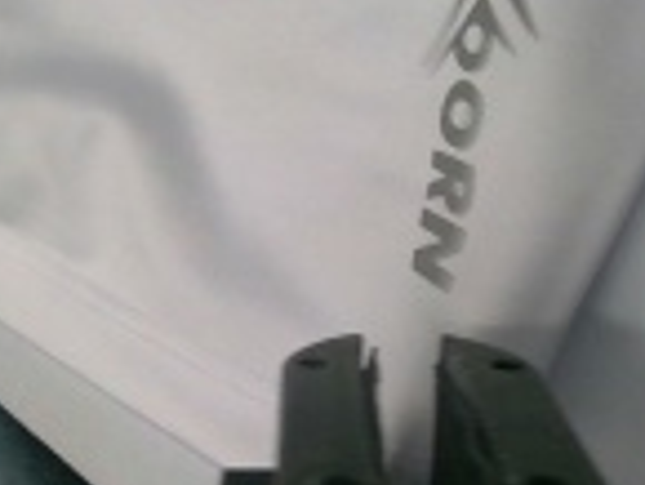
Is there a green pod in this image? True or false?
false
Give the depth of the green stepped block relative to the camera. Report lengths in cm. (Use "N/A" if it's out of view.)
N/A
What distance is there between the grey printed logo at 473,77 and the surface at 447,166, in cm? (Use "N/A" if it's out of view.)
2.0
